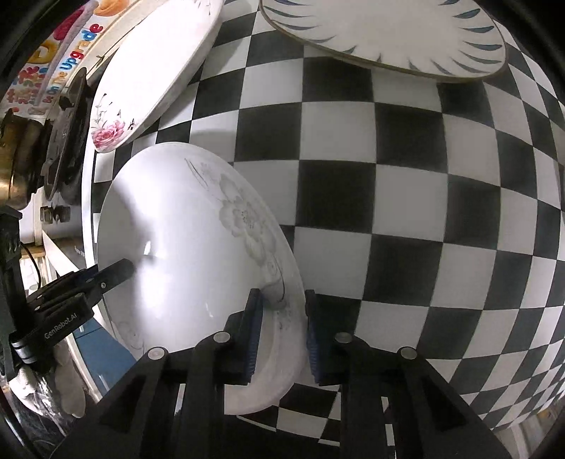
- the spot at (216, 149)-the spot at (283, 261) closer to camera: spot at (283, 261)
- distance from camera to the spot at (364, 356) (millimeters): 64
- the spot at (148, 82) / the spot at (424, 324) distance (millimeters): 322
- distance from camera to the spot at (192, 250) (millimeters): 144
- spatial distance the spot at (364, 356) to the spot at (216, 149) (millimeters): 144
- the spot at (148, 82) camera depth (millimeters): 156
